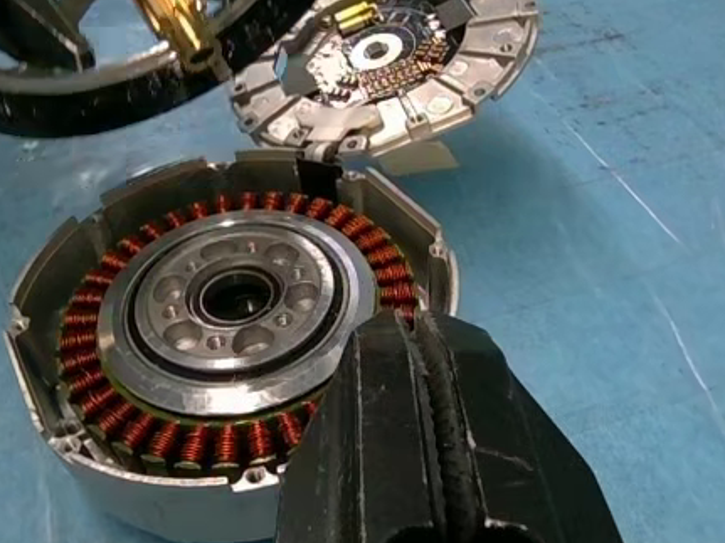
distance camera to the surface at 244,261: 153 mm.
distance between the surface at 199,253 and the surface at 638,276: 119 mm.
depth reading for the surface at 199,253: 154 mm.
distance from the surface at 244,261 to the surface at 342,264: 23 mm.
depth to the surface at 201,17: 118 mm.
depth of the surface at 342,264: 151 mm.
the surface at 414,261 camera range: 159 mm.
